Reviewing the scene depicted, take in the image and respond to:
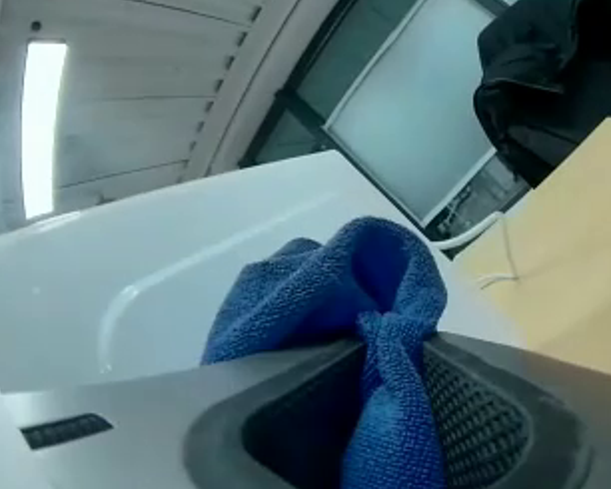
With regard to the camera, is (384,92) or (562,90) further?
(384,92)

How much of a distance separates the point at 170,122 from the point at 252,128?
0.812 m

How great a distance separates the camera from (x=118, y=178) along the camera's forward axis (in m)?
2.748

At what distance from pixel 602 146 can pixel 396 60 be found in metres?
2.255

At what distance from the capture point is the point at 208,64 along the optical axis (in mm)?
2358

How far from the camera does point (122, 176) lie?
2767mm

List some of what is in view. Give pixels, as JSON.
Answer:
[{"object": "blue cloth", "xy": [362, 320]}]

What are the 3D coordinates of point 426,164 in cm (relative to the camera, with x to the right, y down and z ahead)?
(98.6, -65.4, 230.8)

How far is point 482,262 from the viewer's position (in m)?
0.537

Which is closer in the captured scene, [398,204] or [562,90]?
[562,90]

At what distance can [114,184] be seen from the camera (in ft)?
9.089

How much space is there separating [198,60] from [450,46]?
2052 millimetres

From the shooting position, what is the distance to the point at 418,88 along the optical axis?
211.2 centimetres

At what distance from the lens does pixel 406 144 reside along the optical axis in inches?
92.45

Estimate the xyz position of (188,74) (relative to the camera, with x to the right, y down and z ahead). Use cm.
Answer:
(-103.8, -134.5, 231.5)

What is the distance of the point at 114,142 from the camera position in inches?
93.74

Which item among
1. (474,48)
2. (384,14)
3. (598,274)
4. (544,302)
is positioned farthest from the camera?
(384,14)

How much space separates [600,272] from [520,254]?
8.04 inches
